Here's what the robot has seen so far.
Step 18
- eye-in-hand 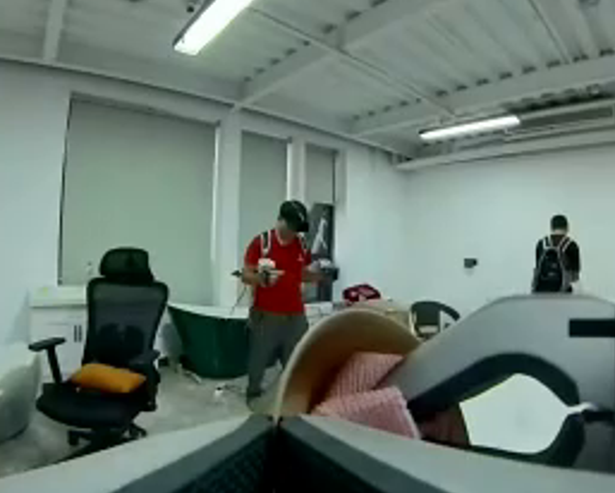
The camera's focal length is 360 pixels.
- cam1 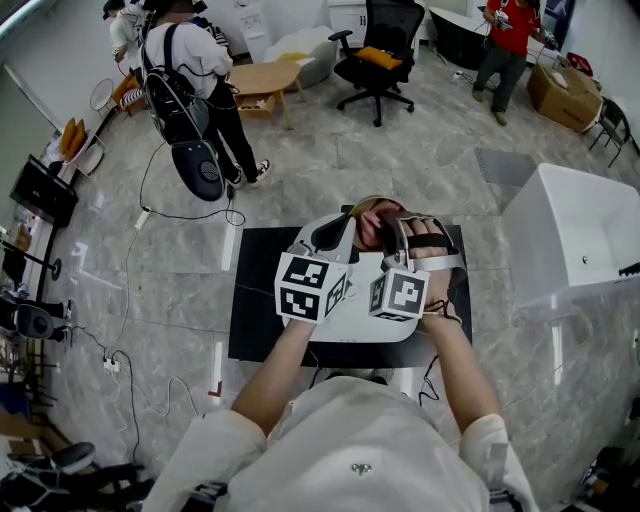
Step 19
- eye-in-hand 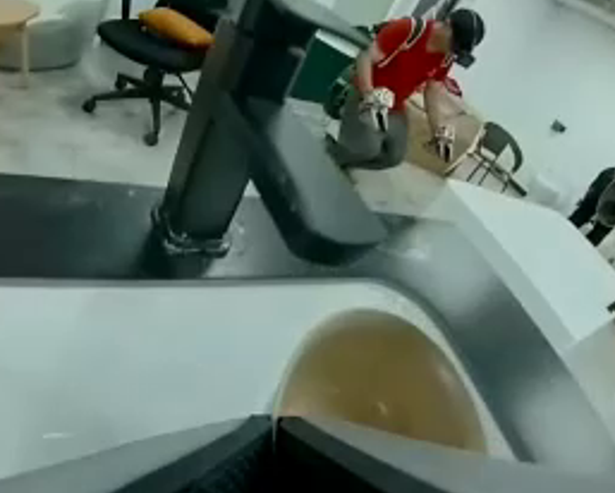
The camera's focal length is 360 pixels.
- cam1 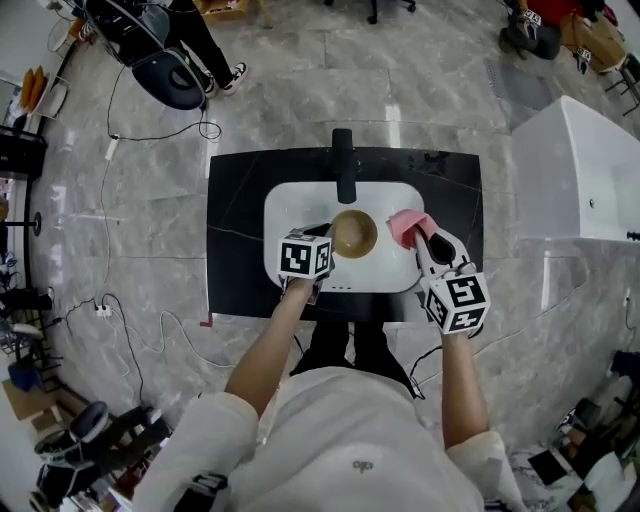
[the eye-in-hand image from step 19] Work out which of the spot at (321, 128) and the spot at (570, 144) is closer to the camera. The spot at (321, 128)
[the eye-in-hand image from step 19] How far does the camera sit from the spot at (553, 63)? 13.1 feet
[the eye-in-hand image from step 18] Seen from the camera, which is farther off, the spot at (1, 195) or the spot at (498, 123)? The spot at (498, 123)
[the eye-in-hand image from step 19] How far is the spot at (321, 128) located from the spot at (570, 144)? 11.5 feet
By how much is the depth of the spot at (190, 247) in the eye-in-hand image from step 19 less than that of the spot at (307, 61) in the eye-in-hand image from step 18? 8.4 feet
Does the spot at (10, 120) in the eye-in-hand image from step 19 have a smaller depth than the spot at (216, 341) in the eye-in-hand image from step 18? Yes
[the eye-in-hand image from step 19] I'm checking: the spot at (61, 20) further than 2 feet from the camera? Yes
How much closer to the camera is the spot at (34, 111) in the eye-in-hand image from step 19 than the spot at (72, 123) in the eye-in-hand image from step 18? 4.4 feet
